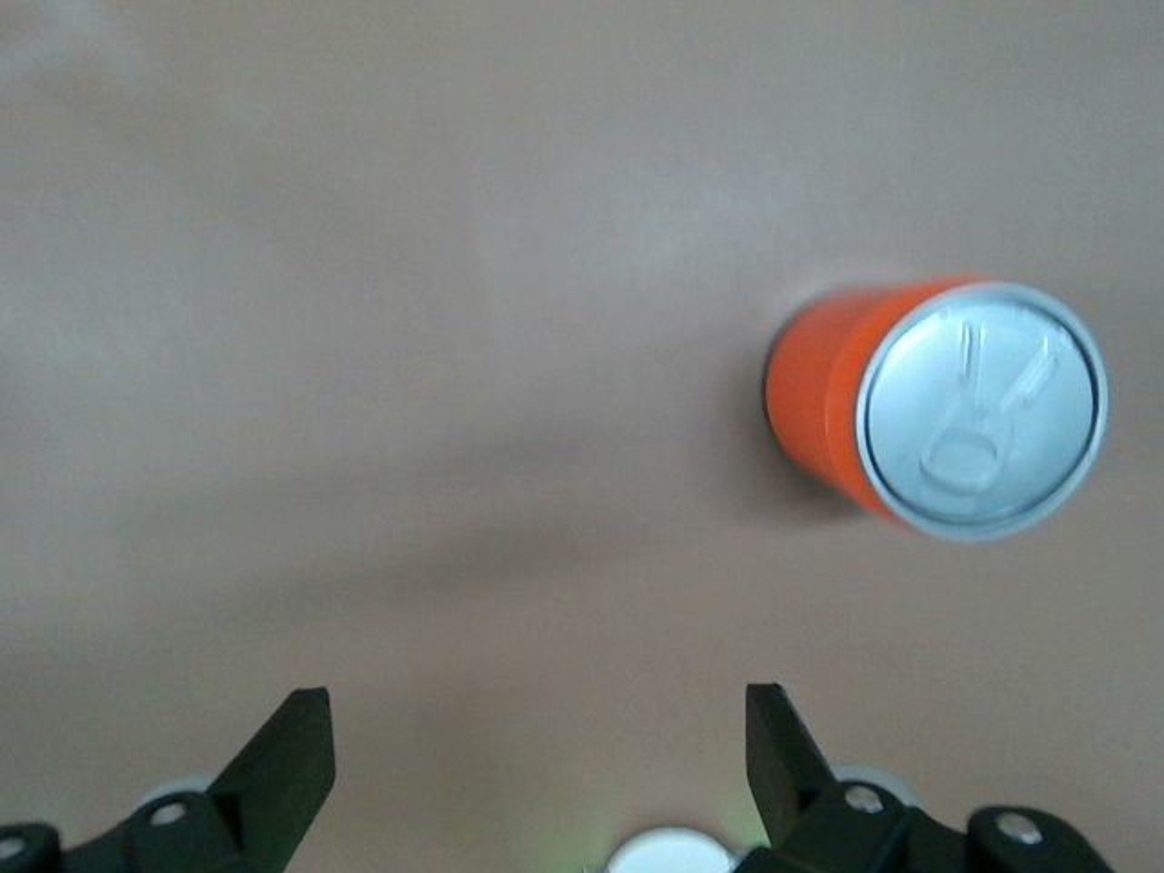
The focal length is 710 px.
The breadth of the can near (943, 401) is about 16.7 cm.
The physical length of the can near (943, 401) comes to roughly 24.4 cm.
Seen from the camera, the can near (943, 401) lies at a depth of 45.0 cm.
